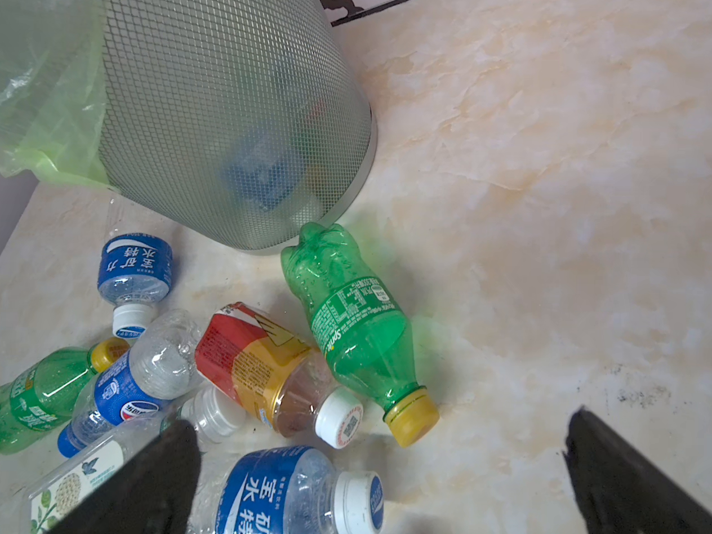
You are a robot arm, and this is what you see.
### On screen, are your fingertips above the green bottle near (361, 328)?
nope

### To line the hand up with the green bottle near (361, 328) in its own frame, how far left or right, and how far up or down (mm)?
10 millimetres to the left / 78 millimetres down

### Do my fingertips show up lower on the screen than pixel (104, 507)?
nope

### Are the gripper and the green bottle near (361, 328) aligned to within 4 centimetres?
nope

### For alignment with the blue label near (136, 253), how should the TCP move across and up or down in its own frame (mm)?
240 millimetres to the left / 111 millimetres down

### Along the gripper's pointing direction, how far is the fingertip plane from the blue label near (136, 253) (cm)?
approximately 26.2 centimetres

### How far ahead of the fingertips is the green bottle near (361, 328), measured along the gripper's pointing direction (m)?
approximately 0.124 metres

